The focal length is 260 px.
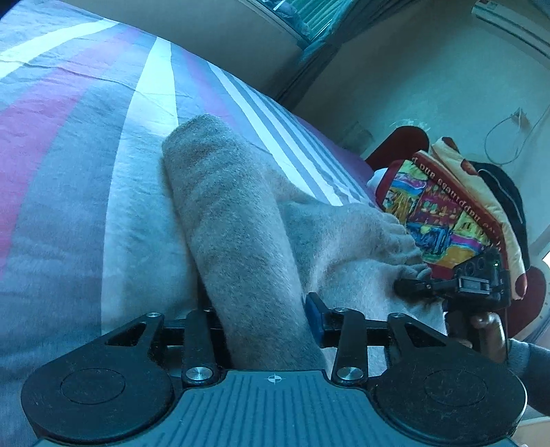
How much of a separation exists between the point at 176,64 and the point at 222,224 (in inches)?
20.71

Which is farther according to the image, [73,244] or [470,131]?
[470,131]

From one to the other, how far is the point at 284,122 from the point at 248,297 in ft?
2.224

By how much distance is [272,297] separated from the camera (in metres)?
0.104

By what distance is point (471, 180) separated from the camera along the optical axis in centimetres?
67.2

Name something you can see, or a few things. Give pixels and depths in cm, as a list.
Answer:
- patterned pillow (481, 185): 64.9 cm
- colourful printed cushion (443, 209): 72.8 cm
- striped bed sheet (69, 171): 11.2 cm

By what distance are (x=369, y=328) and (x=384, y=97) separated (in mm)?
1920

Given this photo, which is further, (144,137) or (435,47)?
(435,47)

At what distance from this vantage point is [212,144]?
0.500ft

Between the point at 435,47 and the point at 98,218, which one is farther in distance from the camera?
the point at 435,47

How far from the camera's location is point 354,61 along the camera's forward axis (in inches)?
60.96

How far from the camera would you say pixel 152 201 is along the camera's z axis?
14.7 centimetres

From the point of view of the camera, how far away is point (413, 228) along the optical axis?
2.534 feet

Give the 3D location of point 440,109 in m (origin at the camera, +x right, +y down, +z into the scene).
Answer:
(1.027, -0.811, 1.237)

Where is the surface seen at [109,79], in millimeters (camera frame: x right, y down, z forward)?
(-197, -185, 211)

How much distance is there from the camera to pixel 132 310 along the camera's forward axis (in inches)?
3.85

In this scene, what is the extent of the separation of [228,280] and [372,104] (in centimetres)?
191.8

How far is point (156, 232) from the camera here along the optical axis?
13.4 cm
